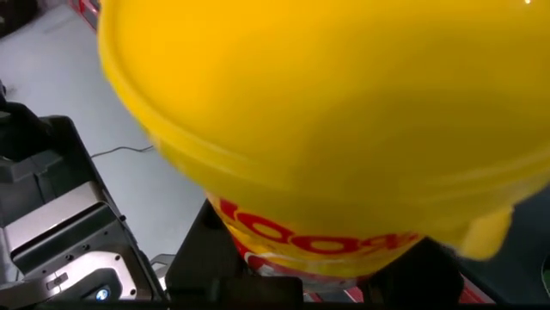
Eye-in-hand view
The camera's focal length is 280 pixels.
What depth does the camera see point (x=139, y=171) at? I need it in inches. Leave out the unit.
56.2
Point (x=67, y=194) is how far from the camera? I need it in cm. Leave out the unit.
45.7
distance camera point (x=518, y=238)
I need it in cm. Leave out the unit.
22.9
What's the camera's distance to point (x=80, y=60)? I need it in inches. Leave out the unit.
72.3
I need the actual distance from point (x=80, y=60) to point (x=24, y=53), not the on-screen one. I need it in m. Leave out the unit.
0.559
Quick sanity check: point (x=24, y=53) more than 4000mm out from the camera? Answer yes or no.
no
